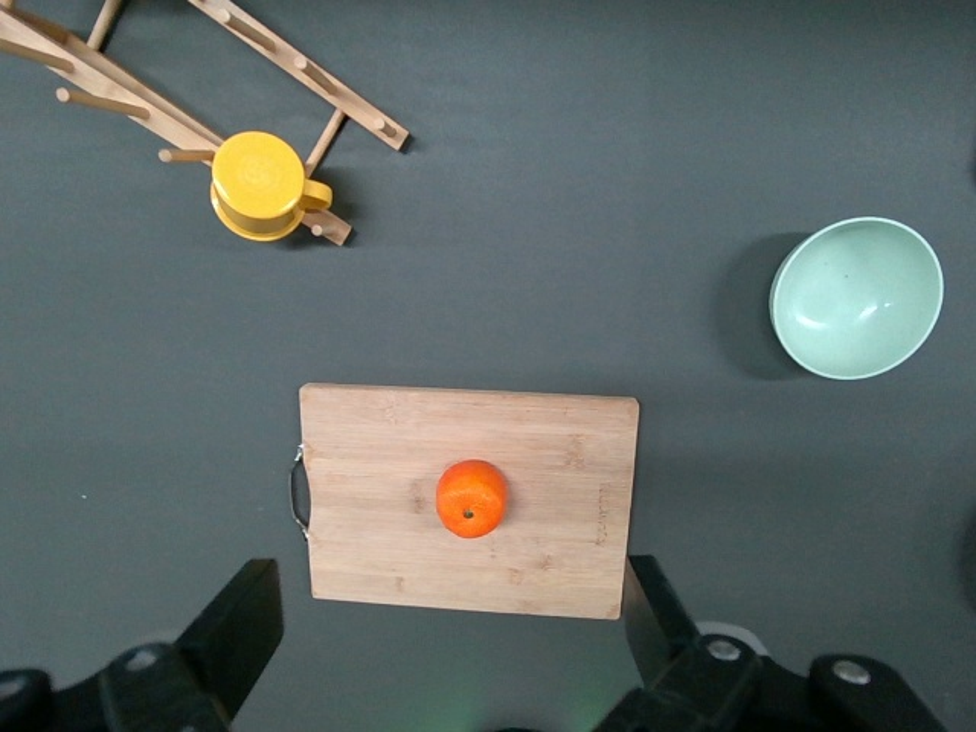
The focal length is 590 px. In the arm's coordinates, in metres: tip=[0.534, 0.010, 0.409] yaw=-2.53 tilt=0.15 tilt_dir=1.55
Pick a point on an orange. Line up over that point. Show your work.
Orange: pixel (473, 488)
Where the gripper would land: (519, 348)
Offset right in the picture ≈ -0.041 m
Offset up in the picture ≈ -0.119 m
Picture right, in the arm's axes = (cos(yaw), sin(yaw)) = (cos(-2.53), sin(-2.53)) = (-0.819, -0.574)
Picture up, in the arm's axes = (-sin(yaw), cos(yaw)) = (0.574, -0.819)
Move = offset right × picture right + offset up × picture up = -0.041 × (-0.819, -0.574) + (-0.119) × (0.574, -0.819) = (-0.035, 0.121) m
New position = tip + move = (0.534, 0.010) + (-0.035, 0.121) = (0.499, 0.131) m
Length of the move = √((-0.035)² + 0.121²) = 0.126 m
Already lined up (within 0.02 m)? 0.126 ≥ 0.02, so no
